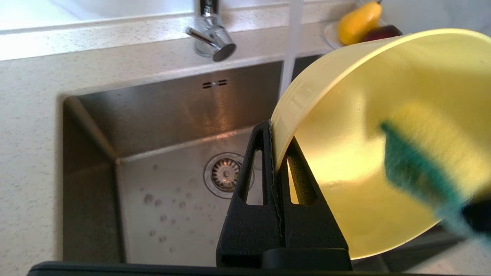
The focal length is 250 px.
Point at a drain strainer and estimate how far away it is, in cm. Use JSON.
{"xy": [222, 169], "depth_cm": 56.0}
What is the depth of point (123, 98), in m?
0.419
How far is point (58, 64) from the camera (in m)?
0.402
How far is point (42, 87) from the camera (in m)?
0.374
